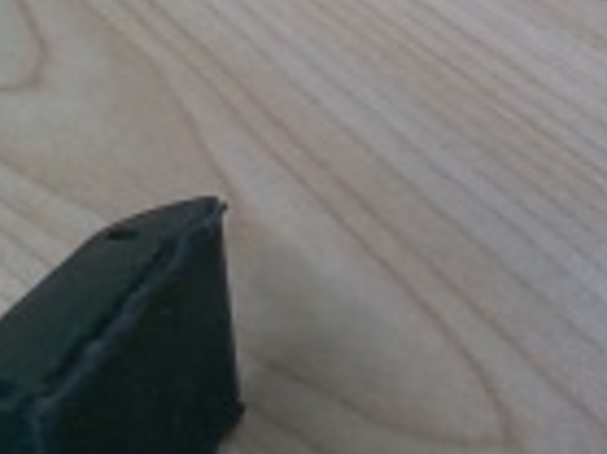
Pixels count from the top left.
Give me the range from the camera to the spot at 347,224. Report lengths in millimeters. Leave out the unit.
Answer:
113
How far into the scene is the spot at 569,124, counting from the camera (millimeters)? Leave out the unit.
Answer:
113
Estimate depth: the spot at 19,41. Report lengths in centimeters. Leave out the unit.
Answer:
13.5
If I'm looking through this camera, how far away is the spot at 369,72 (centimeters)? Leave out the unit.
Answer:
12.2
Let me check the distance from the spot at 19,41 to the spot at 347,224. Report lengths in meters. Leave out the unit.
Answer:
0.053
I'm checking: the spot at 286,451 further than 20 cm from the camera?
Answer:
no
